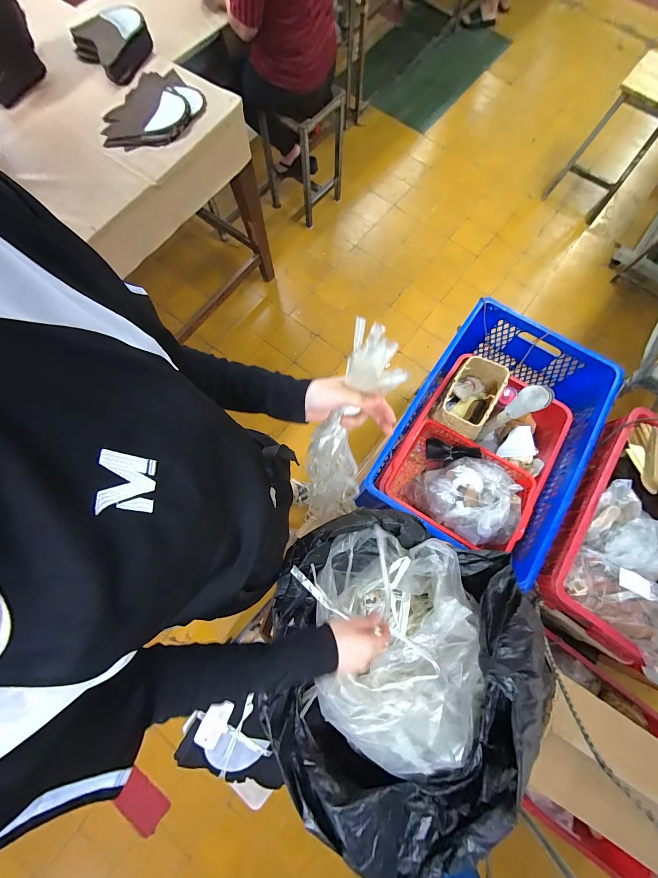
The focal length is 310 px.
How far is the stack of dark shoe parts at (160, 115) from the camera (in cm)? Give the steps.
Opposite edges: (176, 71), (106, 148)
Physical size ≈ 32.8 cm
Apparent size = sqrt((176 - 106)^2 + (148 - 71)^2) = 104 px
Depth = focal length * physical size / apparent size = 310 * 32.8 / 104 = 97.8 cm
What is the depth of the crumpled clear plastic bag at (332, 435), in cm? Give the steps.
Opposite edges: (383, 326), (311, 517)
Physical size ≈ 31.0 cm
Apparent size = sqrt((383 - 311)^2 + (517 - 326)^2) = 204 px
Depth = focal length * physical size / apparent size = 310 * 31.0 / 204 = 47.1 cm
